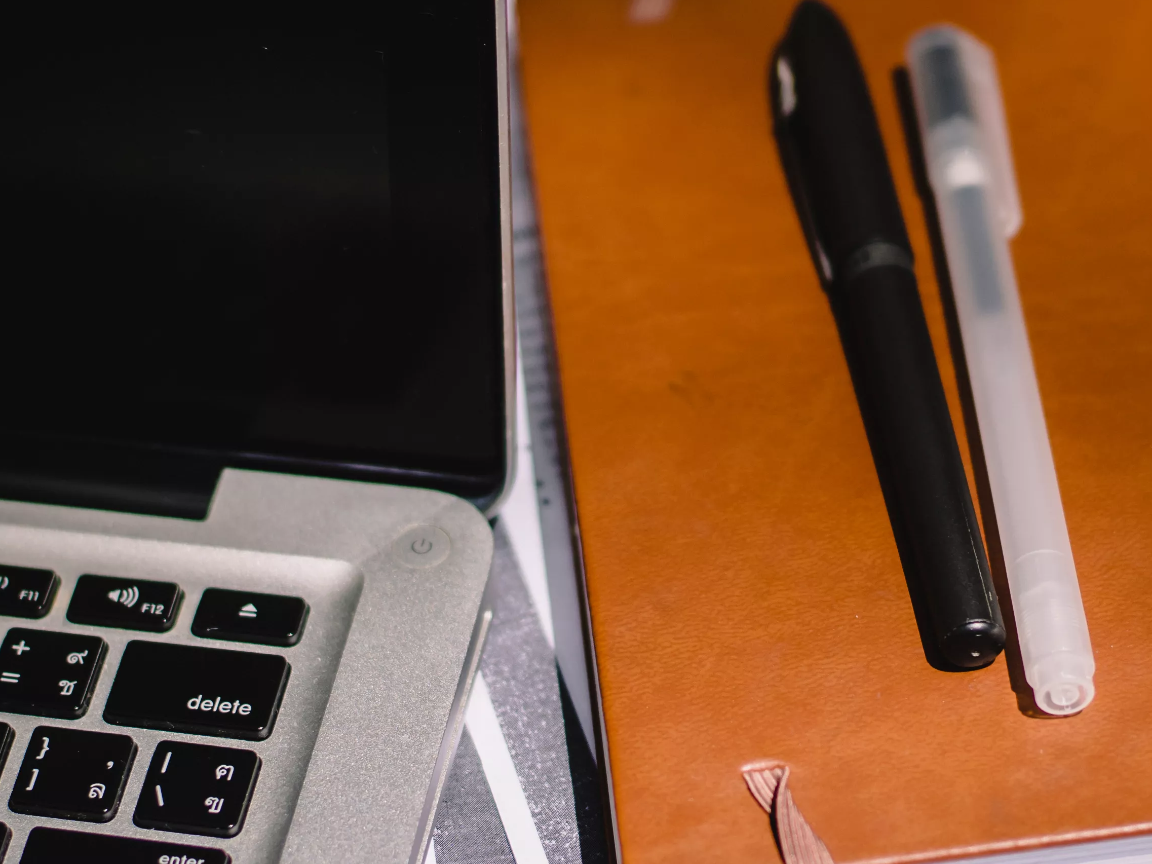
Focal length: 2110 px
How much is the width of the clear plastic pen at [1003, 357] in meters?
0.011 m.
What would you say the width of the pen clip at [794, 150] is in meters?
0.005 m.
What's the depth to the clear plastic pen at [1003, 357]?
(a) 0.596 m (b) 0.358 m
b
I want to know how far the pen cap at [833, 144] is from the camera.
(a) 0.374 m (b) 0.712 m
a
